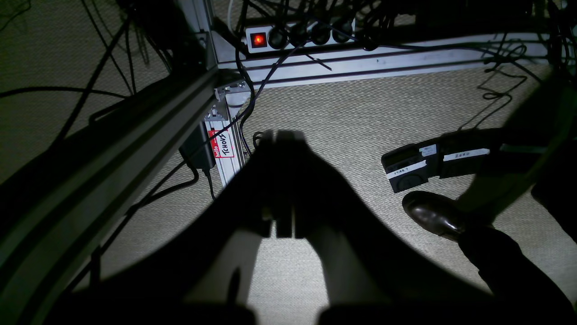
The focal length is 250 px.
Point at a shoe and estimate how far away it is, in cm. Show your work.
Position in the image: (434, 215)
Endpoints: (402, 199), (465, 226)
Apparent span = √((465 − 402)² + (226 − 199)²) = 69 px
Actual span ≈ 19.3 cm
Depth = focal length × actual span ÷ apparent span = 250 × 19.3 ÷ 69 = 69.9 cm
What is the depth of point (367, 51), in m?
0.526
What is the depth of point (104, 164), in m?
0.226
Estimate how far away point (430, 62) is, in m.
0.530
